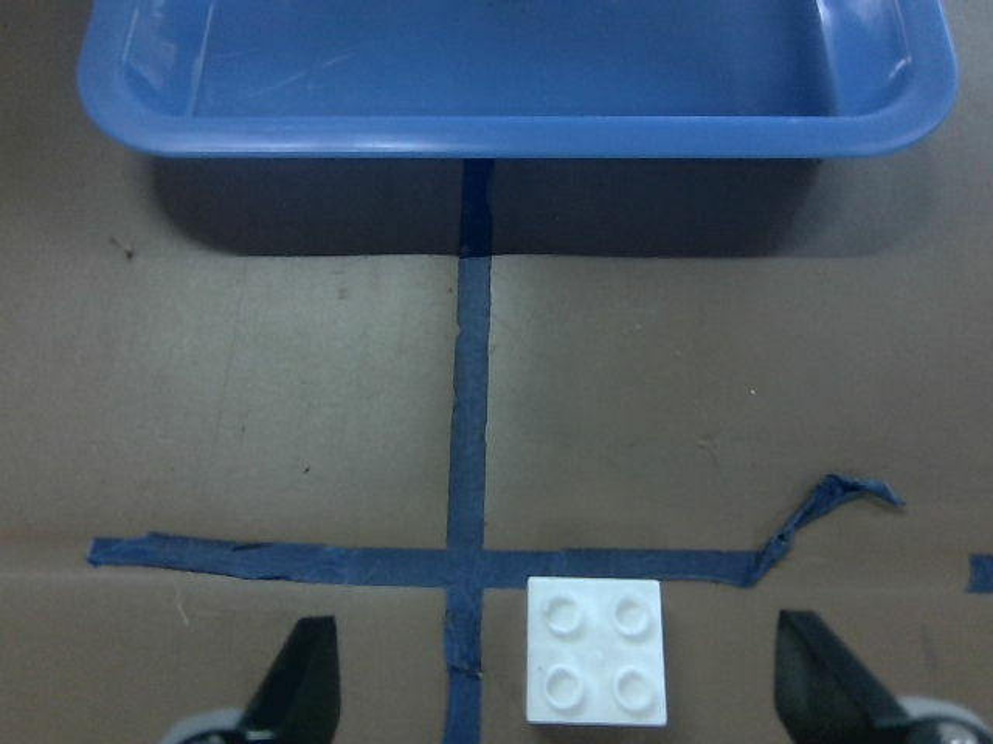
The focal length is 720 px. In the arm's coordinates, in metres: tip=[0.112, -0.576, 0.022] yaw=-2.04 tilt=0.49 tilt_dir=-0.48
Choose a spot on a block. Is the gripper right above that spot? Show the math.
Block: pixel (595, 628)
Going straight down, the gripper lands at: (551, 638)
Offset right in the image ≈ 0.010 m
Offset up in the image ≈ 0.003 m
Image right, in the arm's axes = (cos(yaw), sin(yaw)) = (cos(-2.04), sin(-2.04)) = (-0.452, -0.892)
Image up, in the arm's axes = (-sin(yaw), cos(yaw)) = (0.892, -0.452)
Move = offset right × image right + offset up × image up = 0.010 × (-0.452, -0.892) + 0.003 × (0.892, -0.452) = (-0.002, -0.010) m
New position = tip + move = (0.112, -0.576) + (-0.002, -0.010) = (0.110, -0.586) m
Length of the move = √((-0.002)² + (-0.010)²) = 0.010 m
Lined up (within 0.02 m)? 0.010 < 0.02, so yes
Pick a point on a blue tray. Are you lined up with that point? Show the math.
Blue tray: pixel (366, 78)
Going straight down, the gripper lands at: (551, 638)
Offset right in the image ≈ -0.056 m
Offset up in the image ≈ 0.188 m
Image right, in the arm's axes = (cos(yaw), sin(yaw)) = (cos(-2.04), sin(-2.04)) = (-0.452, -0.892)
Image up, in the arm's axes = (-sin(yaw), cos(yaw)) = (0.892, -0.452)
Move = offset right × image right + offset up × image up = -0.056 × (-0.452, -0.892) + 0.188 × (0.892, -0.452) = (0.193, -0.035) m
New position = tip + move = (0.112, -0.576) + (0.193, -0.035) = (0.305, -0.611) m
Length of the move = √(0.193² + (-0.035)²) = 0.196 m
Lined up (within 0.02 m)? 0.196 ≥ 0.02, so no
